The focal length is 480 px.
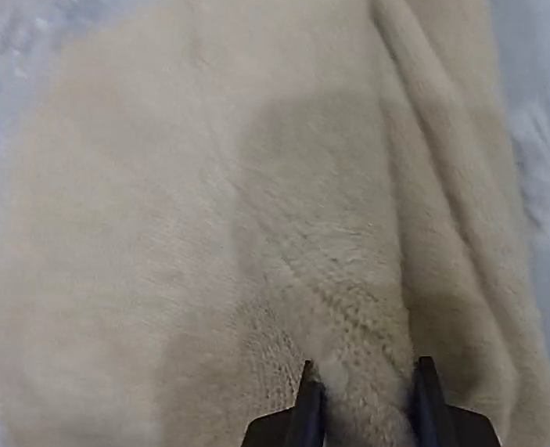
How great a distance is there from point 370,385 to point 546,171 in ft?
0.33

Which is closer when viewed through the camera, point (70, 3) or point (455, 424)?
point (455, 424)

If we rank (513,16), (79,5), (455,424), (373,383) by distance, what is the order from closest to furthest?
(455,424), (373,383), (513,16), (79,5)

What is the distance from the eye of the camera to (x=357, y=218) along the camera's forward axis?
0.13 m

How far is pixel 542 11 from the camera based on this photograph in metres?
0.16

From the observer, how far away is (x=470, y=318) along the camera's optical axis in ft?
0.41

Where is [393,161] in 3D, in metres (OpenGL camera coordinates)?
(0.034, 0.018, -0.139)

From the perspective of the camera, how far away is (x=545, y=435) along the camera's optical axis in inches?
4.72

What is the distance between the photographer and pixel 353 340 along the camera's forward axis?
11.6cm

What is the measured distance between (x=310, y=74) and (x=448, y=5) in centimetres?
7.7

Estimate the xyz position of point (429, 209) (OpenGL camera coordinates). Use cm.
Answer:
(4.4, 0.4, -13.4)

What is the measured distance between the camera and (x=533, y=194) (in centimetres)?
15.0

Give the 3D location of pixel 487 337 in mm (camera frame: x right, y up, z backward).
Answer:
(58, -31, -123)

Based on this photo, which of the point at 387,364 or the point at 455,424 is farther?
the point at 387,364

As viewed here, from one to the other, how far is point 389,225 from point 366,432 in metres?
0.06

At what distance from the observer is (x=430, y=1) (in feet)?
0.60

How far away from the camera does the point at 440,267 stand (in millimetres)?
129

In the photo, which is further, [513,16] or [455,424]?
[513,16]

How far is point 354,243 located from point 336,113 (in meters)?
0.04

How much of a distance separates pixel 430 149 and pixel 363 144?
2.4 centimetres

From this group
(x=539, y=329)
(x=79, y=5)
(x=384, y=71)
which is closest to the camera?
(x=539, y=329)

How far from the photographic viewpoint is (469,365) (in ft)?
0.39

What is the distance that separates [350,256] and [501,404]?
6.0 centimetres
